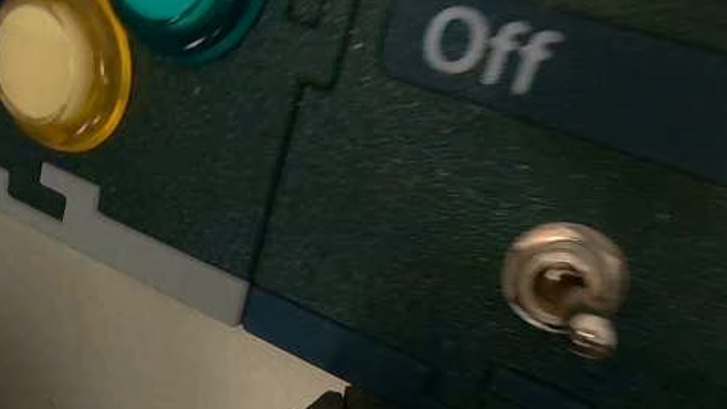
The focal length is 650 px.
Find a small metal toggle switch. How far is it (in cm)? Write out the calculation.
Location: (565, 285)
Opposite edges: (502, 272), (624, 298)
Size in the image = sqrt((624 - 502)^2 + (298 - 272)^2) = 125 px
Real size ≈ 1.7 cm
Depth = focal length * real size / size in the image = 650 * 1.7 / 125 = 8.8 cm
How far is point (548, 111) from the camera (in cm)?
9.3
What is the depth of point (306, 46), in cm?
10.6
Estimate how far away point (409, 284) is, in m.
0.108
